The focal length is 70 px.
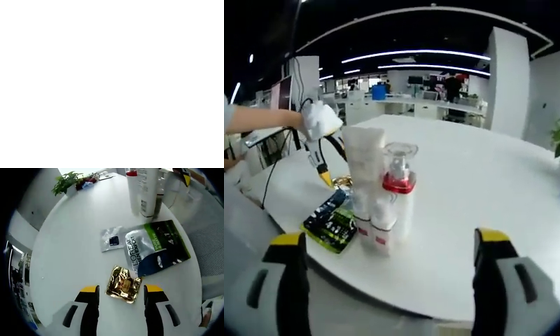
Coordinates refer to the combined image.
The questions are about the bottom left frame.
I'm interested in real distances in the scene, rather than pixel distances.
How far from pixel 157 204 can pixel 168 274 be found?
0.509 ft

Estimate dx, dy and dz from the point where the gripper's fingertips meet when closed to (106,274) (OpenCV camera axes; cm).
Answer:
(-2.3, -0.9, 2.4)

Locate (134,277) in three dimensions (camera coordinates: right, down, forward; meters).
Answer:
(0.028, 0.044, 0.136)

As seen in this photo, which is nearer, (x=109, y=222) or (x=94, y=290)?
(x=94, y=290)

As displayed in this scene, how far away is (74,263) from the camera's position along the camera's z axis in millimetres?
174

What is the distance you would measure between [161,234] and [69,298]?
0.294 m

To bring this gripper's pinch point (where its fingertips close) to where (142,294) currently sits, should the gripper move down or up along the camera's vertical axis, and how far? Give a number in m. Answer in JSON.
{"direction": "down", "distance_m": 0.026}

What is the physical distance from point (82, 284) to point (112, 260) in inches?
3.69

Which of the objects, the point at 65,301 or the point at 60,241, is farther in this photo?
the point at 60,241

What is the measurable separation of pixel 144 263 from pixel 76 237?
21.4cm

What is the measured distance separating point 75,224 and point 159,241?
28.3 cm

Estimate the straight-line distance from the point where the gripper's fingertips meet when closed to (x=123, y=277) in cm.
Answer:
2.0

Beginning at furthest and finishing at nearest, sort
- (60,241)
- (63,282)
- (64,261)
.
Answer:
(60,241) → (64,261) → (63,282)

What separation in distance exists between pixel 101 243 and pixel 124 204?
0.161 meters

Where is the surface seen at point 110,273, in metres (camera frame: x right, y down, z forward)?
(-0.017, 0.039, 0.148)

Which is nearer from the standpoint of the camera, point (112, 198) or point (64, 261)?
point (64, 261)

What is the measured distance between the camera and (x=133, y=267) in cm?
14.2

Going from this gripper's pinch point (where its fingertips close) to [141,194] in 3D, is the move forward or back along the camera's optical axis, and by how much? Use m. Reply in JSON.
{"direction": "back", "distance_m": 0.025}

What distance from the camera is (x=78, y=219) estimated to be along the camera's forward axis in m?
0.241

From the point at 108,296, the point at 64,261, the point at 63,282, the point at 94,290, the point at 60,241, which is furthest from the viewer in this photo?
the point at 60,241

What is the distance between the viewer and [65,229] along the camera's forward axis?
0.241m

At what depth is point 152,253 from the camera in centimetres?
14.2

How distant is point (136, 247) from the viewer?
0.153 metres

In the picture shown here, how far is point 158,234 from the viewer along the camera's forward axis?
0.153 m

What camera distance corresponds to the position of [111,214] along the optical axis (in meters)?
0.208

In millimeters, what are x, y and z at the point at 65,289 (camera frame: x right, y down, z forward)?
(-154, 101, 154)

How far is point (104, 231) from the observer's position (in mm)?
187
